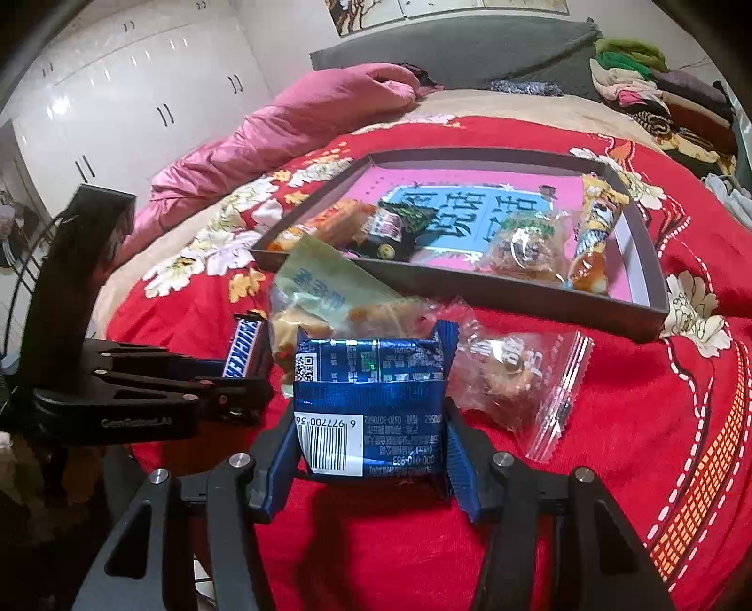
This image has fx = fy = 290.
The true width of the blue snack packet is 52 mm.
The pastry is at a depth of 102 mm.
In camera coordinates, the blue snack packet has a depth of 93 mm.
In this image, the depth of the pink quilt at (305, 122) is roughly 628 mm.
